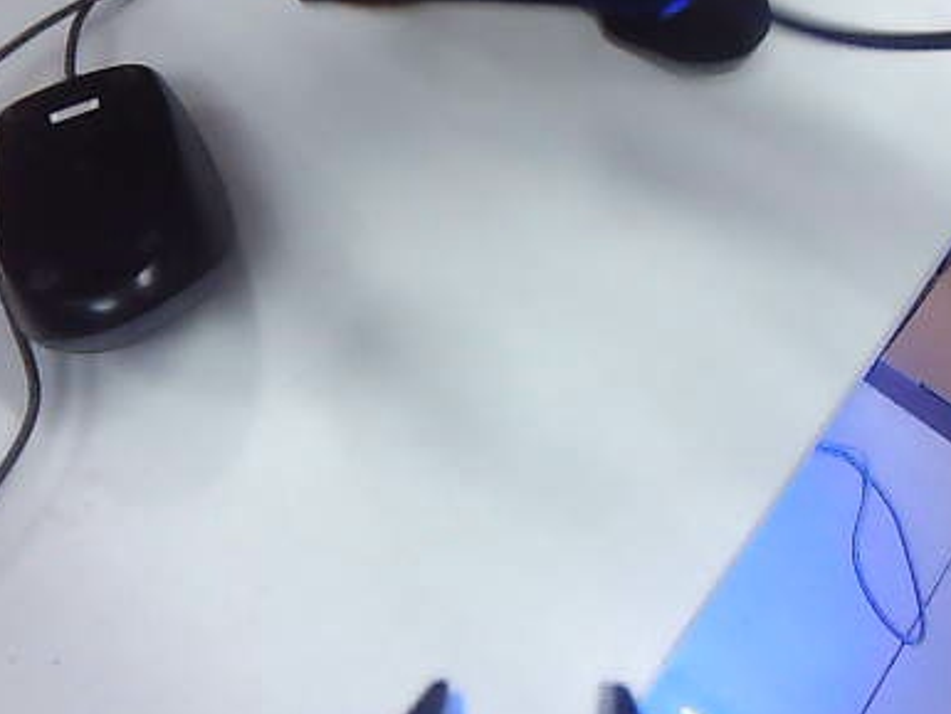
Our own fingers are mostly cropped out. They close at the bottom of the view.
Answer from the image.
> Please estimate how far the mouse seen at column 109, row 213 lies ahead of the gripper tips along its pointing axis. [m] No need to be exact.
0.20
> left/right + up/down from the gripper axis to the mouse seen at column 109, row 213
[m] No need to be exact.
0.13 to the left; 0.06 down
